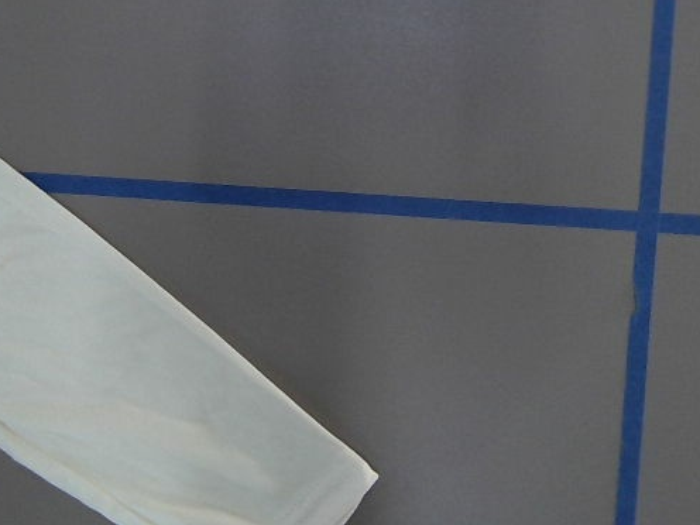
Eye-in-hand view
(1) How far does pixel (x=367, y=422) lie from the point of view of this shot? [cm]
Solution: 33 cm
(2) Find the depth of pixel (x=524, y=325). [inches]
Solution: 13 in
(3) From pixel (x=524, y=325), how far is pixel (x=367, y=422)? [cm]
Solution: 9 cm
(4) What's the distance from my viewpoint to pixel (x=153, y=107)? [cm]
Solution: 33 cm
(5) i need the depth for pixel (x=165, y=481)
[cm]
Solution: 33 cm
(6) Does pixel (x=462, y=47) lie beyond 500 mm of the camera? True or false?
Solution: false
